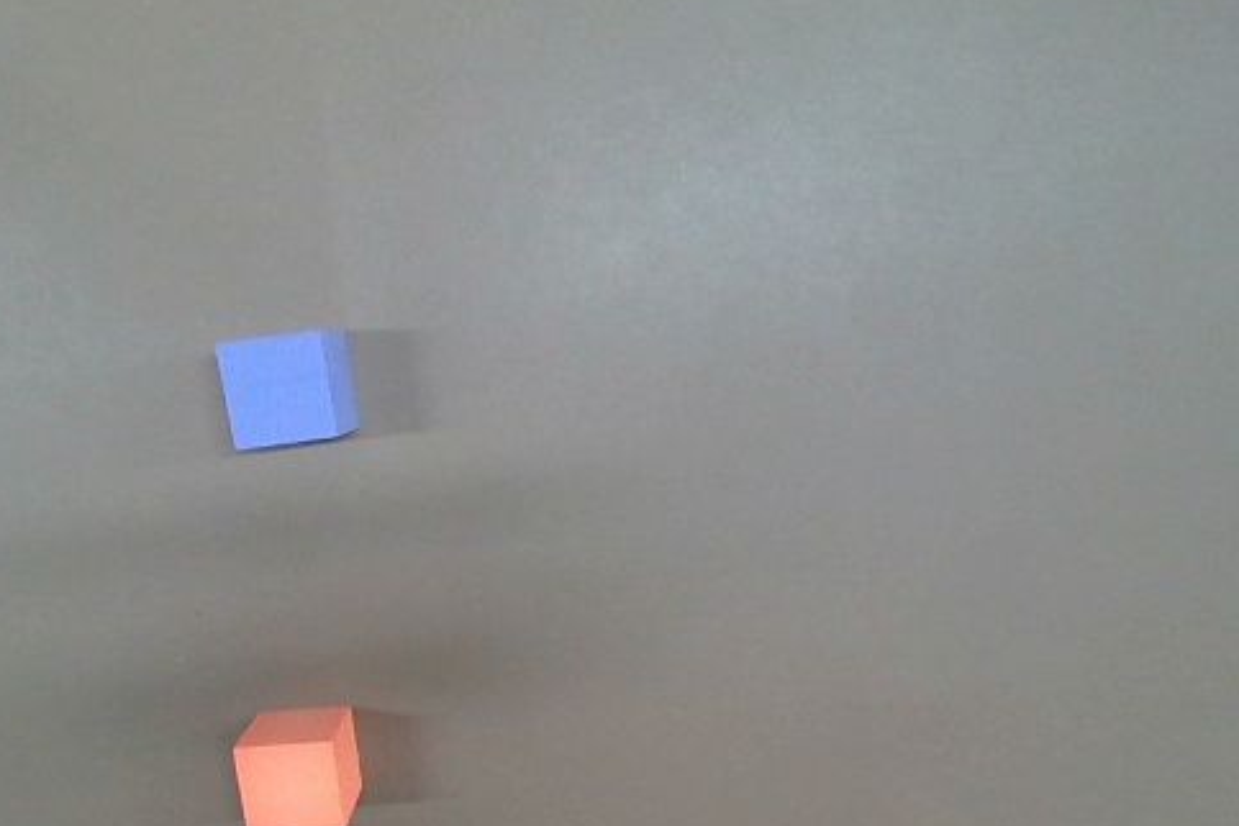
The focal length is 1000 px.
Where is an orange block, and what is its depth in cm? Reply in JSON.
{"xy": [296, 755], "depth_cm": 60.9}
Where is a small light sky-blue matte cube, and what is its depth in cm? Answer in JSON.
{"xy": [291, 391], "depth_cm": 55.5}
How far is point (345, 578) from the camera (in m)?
0.64
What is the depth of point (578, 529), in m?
0.63
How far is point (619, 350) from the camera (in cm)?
60.6
